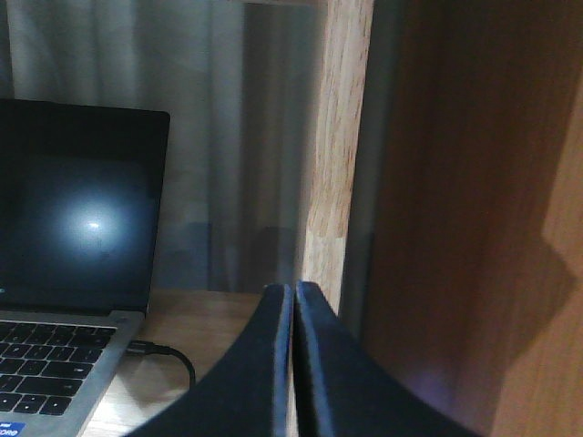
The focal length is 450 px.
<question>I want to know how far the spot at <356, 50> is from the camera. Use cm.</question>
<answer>Roughly 20 centimeters.</answer>
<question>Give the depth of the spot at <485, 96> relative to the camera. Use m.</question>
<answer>Maybe 0.35 meters.</answer>
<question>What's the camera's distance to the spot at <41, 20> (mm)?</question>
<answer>548 millimeters, roughly.</answer>
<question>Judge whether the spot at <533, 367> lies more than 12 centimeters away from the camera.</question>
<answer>yes</answer>
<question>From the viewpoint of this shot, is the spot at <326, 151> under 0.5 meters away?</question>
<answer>yes</answer>
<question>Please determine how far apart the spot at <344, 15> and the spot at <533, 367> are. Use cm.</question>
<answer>Approximately 24 centimeters.</answer>
